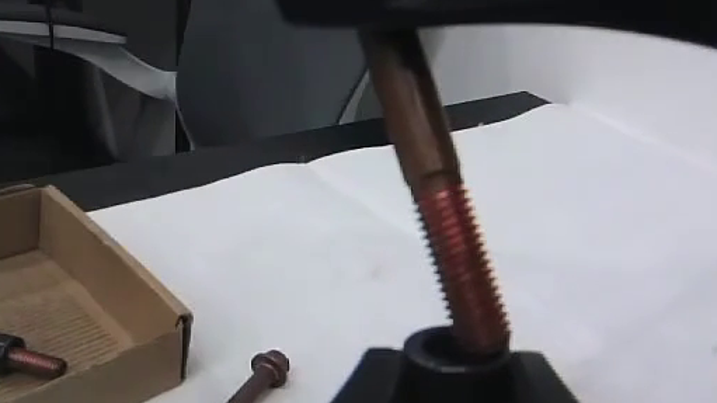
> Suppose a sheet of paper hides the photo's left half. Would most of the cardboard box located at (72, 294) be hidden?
Yes.
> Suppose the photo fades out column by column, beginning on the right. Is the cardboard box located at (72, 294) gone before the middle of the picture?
No.
